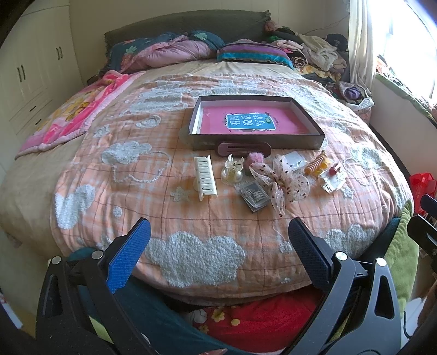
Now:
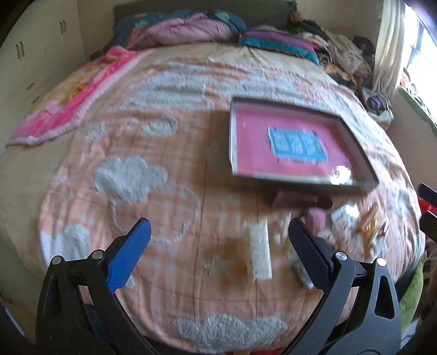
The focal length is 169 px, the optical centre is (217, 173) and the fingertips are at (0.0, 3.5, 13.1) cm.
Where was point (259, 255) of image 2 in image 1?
[204, 177]
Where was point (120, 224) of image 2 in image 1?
[118, 178]
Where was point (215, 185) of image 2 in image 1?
[182, 148]
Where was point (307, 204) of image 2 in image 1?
[249, 152]
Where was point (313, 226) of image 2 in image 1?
[252, 161]
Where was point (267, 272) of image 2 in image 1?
[212, 189]
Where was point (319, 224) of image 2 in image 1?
[257, 160]
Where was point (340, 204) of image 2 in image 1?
[285, 153]
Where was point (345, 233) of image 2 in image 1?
[284, 165]
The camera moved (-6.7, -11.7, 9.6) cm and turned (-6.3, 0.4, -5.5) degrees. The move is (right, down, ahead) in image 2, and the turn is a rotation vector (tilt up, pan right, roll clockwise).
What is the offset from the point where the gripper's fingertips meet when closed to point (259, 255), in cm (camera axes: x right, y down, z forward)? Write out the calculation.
Match in image 1: (204, 177)
Lens distortion: too large to triangulate
Estimated depth ≈ 16.7 cm
Right of the camera ≈ 4.6 cm
Down from the camera ≈ 9.1 cm
Offset = (right, down, depth) − fingertips = (4.6, 9.1, 16.7) − (0.0, 3.5, 13.1) = (4.6, 5.6, 3.6) cm
If I closed now, would that point be between the fingertips? no
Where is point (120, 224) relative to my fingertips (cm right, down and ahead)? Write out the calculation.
Match in image 1: (118, 178)
Lens distortion: too large to triangulate
Estimated depth ≈ 20.5 cm
Right of the camera ≈ -13.9 cm
Down from the camera ≈ 7.3 cm
Offset = (right, down, depth) − fingertips = (-13.9, 7.3, 20.5) − (0.0, 3.5, 13.1) = (-13.9, 3.8, 7.4) cm
If I closed now, would that point be between the fingertips? no
